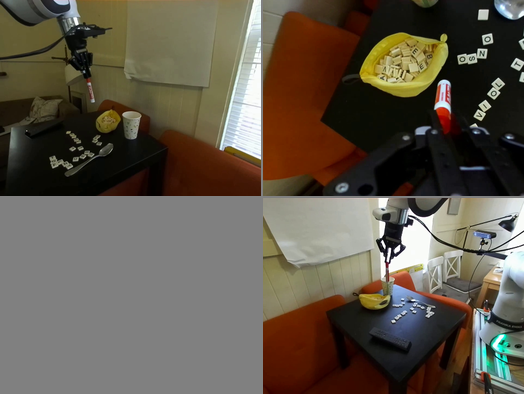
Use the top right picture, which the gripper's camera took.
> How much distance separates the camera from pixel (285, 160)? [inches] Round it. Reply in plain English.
The z-distance from the camera to pixel (285, 160) is 29 in.
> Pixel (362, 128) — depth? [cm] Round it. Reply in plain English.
The estimated depth of pixel (362, 128) from the camera is 51 cm.
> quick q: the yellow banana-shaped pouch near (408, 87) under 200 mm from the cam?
No
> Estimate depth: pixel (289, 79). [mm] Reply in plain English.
Pixel (289, 79) appears at a camera distance of 612 mm.
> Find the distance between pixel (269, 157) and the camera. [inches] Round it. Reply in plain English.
The camera sees pixel (269, 157) at a depth of 27 in.
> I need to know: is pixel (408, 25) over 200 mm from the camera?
Yes
